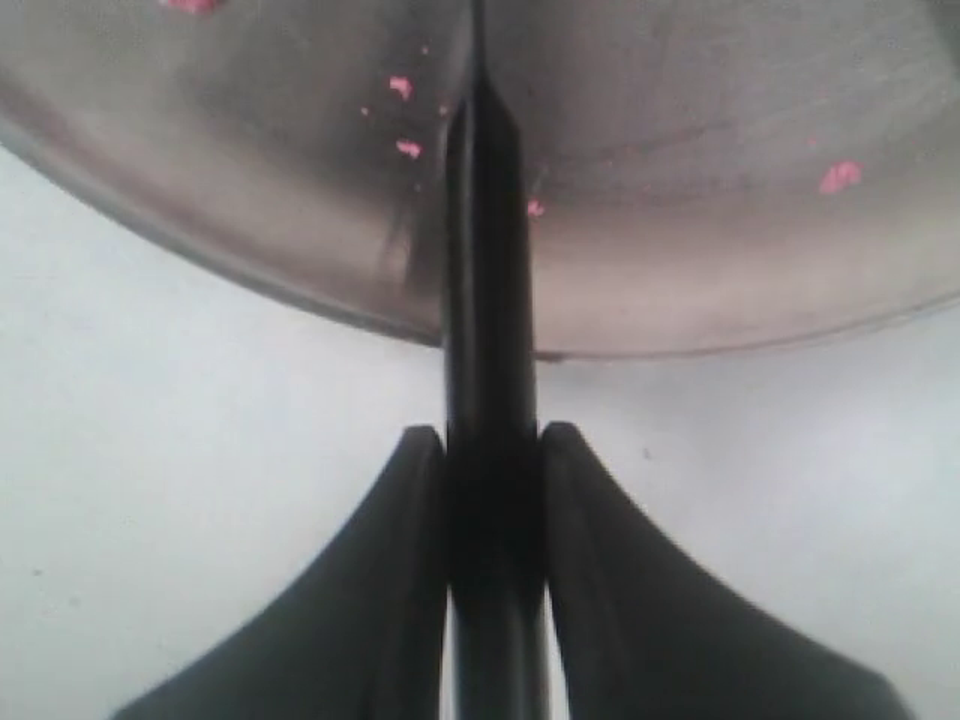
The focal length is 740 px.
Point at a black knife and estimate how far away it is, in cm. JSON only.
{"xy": [489, 254], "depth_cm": 11.3}
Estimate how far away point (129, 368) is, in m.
0.156
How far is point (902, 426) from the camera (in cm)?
16.2
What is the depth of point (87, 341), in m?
0.153
